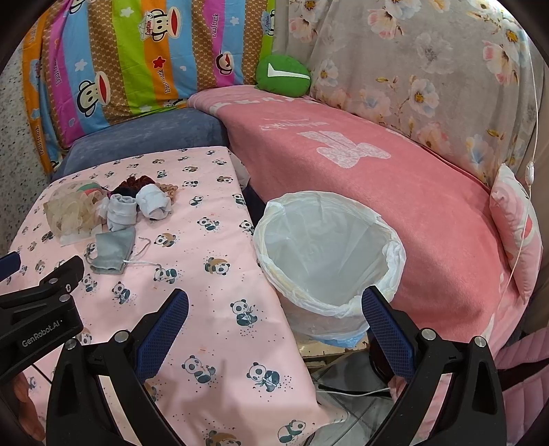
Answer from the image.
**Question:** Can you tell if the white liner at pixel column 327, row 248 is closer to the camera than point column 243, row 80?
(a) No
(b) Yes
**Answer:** b

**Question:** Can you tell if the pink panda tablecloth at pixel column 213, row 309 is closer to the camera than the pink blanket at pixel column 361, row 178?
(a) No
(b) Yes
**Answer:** b

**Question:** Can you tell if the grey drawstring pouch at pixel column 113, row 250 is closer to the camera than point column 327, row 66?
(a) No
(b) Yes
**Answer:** b

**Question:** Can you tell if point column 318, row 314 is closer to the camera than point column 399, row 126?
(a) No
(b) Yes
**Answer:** b

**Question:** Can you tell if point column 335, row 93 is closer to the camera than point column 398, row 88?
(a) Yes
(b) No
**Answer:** b

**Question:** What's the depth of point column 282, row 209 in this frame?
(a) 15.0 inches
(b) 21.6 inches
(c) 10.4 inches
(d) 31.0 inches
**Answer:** a

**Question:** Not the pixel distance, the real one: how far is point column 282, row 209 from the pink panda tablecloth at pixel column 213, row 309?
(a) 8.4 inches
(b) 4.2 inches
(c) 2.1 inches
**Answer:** a

